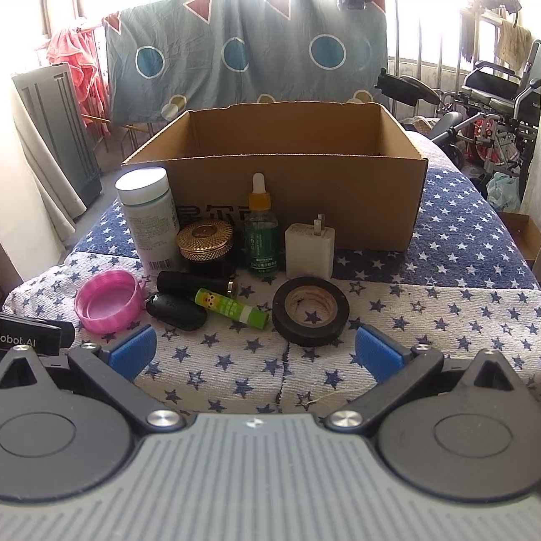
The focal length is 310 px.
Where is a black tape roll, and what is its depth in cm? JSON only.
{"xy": [318, 331], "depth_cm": 24.8}
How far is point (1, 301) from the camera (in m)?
0.988
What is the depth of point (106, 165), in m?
1.918
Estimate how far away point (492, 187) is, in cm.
107.3
